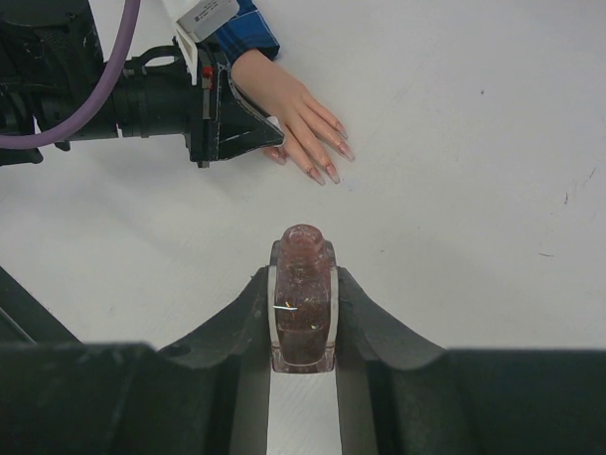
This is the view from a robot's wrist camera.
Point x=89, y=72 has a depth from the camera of 26.8 cm.
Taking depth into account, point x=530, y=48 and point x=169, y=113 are 43.2 cm apart.
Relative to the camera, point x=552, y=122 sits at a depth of 42.6 cm.
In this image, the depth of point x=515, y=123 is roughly 43.2 cm.
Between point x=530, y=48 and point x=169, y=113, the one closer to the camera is point x=169, y=113.
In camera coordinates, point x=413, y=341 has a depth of 8.0 cm.
